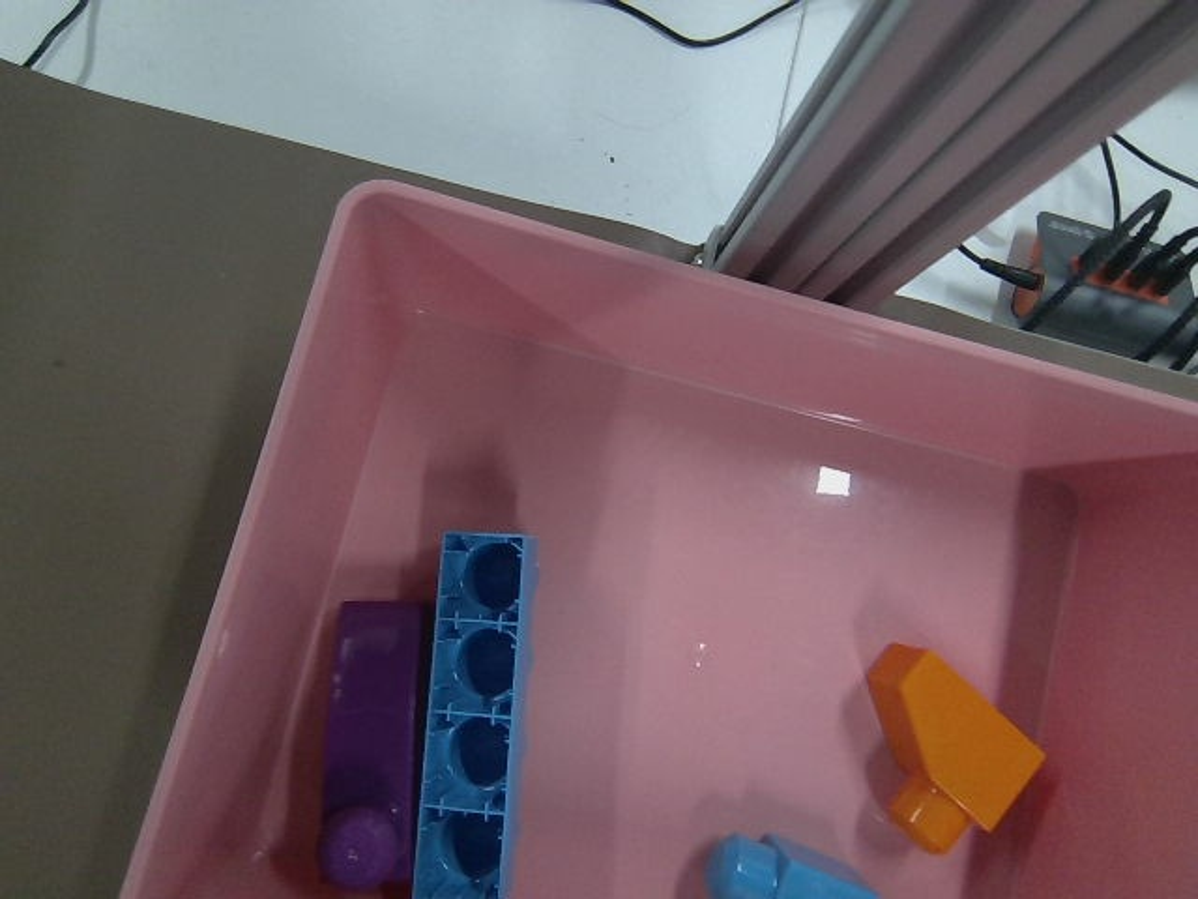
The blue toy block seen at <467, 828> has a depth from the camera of 31 centimeters.
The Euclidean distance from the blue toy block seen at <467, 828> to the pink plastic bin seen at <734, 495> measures 17 centimeters.
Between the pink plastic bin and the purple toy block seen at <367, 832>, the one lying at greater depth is the pink plastic bin.
